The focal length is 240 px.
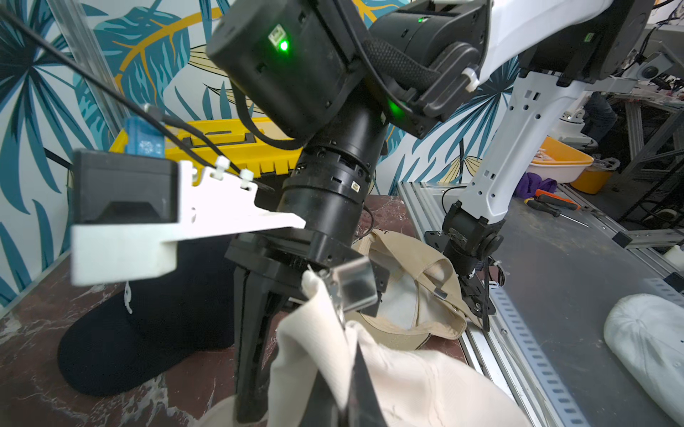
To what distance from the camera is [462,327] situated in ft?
1.267

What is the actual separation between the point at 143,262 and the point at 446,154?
0.753m

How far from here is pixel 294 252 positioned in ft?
0.410

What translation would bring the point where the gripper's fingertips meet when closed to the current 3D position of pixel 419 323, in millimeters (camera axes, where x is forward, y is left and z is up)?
(307, -131, -125)

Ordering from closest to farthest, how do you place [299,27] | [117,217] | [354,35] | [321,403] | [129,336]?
[321,403], [117,217], [299,27], [354,35], [129,336]

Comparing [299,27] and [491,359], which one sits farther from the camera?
[491,359]

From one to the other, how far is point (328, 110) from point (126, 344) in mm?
411

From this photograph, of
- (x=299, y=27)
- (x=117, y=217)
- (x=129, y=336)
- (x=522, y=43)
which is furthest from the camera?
(x=129, y=336)

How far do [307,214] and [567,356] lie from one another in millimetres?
505

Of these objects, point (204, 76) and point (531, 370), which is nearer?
point (531, 370)

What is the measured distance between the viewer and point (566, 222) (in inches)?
25.73

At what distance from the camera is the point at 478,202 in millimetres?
383

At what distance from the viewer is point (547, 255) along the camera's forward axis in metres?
0.555

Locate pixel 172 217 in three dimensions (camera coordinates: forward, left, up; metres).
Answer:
(0.096, 0.068, -0.002)

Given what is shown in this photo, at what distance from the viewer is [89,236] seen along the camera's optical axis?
81mm

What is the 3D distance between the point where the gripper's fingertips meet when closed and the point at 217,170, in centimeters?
9.5

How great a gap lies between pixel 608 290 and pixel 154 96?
108.0cm

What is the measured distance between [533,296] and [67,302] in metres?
0.822

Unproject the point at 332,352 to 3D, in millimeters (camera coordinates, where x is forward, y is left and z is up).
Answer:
(67, 3, -36)

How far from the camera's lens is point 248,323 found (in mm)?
134

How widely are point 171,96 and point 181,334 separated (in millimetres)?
522

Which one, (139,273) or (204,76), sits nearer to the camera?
(139,273)

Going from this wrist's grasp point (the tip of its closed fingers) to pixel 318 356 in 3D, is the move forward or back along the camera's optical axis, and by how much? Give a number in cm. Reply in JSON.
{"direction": "back", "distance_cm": 2.9}

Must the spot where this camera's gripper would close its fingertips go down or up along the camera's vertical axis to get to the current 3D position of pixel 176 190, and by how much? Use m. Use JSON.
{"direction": "up", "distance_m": 0.059}

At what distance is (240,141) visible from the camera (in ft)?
1.569

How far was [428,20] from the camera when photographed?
0.159m

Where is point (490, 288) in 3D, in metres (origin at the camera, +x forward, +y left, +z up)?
(0.476, -0.295, -0.140)
